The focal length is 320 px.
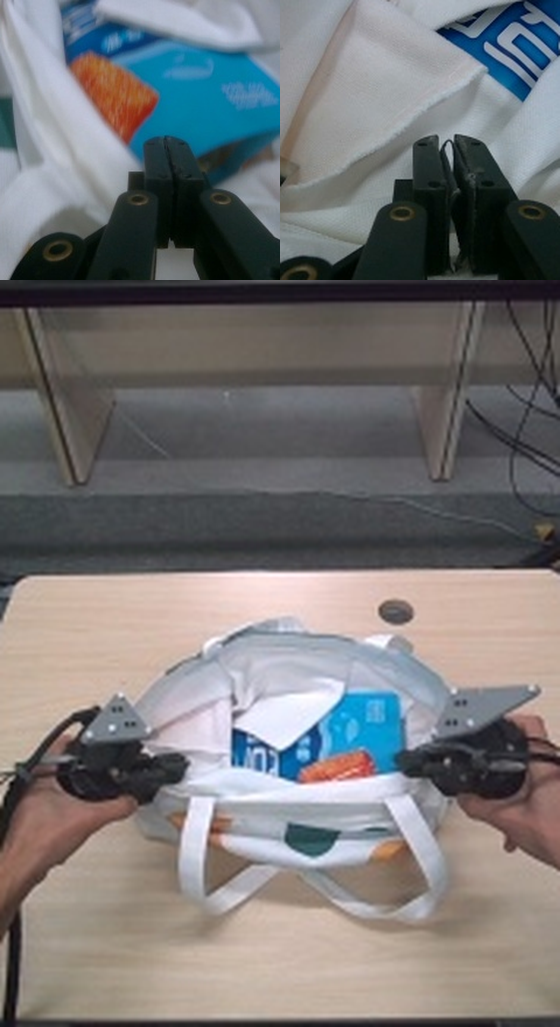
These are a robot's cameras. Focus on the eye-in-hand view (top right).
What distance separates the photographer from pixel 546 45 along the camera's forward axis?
14.7 cm

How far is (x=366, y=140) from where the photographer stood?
0.377 ft

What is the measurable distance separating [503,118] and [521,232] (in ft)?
0.228

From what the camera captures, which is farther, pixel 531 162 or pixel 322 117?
pixel 322 117

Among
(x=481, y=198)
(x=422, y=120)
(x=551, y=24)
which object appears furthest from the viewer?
(x=551, y=24)

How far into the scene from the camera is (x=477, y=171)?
0.083 meters

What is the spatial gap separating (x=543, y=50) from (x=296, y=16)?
0.108 metres

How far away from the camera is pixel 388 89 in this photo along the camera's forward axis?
133 mm

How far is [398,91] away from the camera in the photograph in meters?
0.133

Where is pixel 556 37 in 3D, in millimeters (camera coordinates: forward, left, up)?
(148, -64, 48)

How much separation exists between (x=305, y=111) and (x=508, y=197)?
94 mm

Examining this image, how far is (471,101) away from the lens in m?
0.128

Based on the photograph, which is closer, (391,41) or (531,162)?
(531,162)

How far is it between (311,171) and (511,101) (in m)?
0.086

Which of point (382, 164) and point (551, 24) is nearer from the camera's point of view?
point (382, 164)

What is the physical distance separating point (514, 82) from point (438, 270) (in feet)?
0.310

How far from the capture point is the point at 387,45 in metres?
0.137

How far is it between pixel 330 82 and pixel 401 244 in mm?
95

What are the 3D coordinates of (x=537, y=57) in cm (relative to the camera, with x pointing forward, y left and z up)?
(14.5, -5.4, 3.8)

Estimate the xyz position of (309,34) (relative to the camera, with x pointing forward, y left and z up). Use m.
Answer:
(0.123, 0.043, 0.041)

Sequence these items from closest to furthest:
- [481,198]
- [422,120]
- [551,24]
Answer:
1. [481,198]
2. [422,120]
3. [551,24]

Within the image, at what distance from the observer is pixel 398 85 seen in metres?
0.133

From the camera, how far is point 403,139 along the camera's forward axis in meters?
0.116
